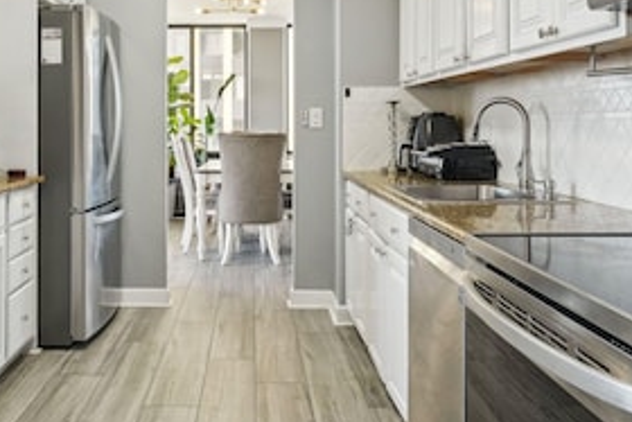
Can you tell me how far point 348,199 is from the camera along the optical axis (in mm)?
3544

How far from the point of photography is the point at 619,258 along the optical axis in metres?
1.34

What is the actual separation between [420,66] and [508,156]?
2.14 feet

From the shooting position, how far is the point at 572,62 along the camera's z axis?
2.31 meters

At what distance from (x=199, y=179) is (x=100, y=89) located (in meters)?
2.17

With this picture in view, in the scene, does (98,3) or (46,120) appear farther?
(98,3)

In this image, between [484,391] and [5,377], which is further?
[5,377]

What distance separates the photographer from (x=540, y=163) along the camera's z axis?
2.66 metres

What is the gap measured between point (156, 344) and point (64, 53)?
5.39 feet

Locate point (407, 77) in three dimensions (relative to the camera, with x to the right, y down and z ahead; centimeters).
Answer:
(51, -78, 353)

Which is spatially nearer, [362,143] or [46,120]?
[46,120]

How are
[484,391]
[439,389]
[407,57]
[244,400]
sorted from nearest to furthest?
[484,391], [439,389], [244,400], [407,57]

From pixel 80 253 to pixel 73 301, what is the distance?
25 centimetres

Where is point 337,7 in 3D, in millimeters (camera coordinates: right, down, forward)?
(125, -1279, 3731)

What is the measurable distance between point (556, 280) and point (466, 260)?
482mm

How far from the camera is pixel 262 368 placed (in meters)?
3.08

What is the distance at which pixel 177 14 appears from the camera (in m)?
7.05

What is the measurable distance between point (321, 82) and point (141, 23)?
1.26 metres

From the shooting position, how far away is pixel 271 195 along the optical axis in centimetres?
496

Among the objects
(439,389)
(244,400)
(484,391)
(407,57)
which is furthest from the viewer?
(407,57)

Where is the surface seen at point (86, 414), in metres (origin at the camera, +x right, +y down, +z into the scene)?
(-0.95, 0.82, 2.55)

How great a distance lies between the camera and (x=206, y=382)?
290cm

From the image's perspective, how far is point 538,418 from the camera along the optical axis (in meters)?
1.24
